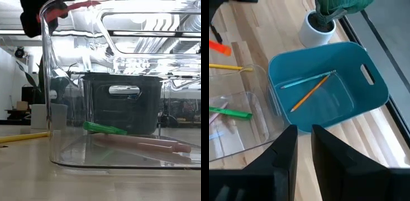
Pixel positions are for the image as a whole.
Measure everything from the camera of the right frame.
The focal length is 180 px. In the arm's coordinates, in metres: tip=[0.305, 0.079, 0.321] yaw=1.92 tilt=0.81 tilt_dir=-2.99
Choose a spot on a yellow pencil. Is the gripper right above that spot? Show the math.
Yellow pencil: at (216, 66)
Where the gripper would land: (263, 169)
Offset right in the picture ≈ -0.141 m
Offset up in the picture ≈ 0.253 m
Picture right, in the arm's axes = (cos(yaw), sin(yaw)) = (cos(1.92), sin(1.92)) = (-0.342, 0.940)
Picture up, in the arm's axes = (-sin(yaw), cos(yaw)) = (-0.940, -0.342)
Move = offset right × picture right + offset up × picture up = -0.141 × (-0.342, 0.940) + 0.253 × (-0.940, -0.342) = (-0.190, -0.219) m
Target = tip + move = (0.305, 0.079) + (-0.190, -0.219) = (0.115, -0.140) m
Length of the move = √((-0.190)² + (-0.219)²) = 0.290 m
Lined up (within 0.02 m)? 0.290 ≥ 0.02, so no
